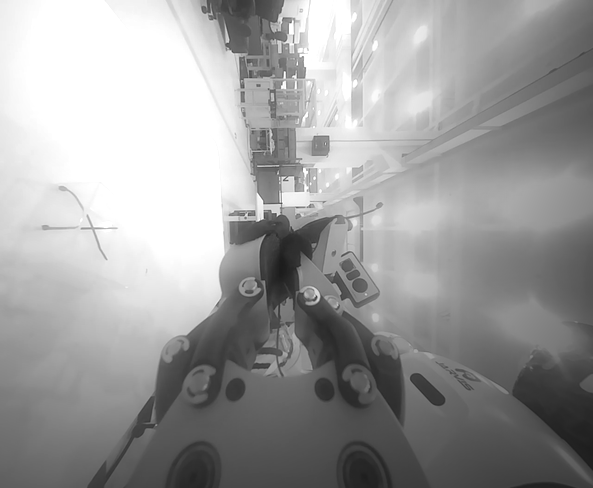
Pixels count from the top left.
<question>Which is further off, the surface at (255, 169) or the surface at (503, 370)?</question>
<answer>The surface at (255, 169)</answer>
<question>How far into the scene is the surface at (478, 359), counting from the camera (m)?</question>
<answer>~3.50 m</answer>
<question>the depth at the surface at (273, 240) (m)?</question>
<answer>~0.13 m</answer>
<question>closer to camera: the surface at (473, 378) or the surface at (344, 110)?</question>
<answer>The surface at (473, 378)</answer>
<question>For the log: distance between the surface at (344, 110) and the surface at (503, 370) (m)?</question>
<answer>~5.90 m</answer>
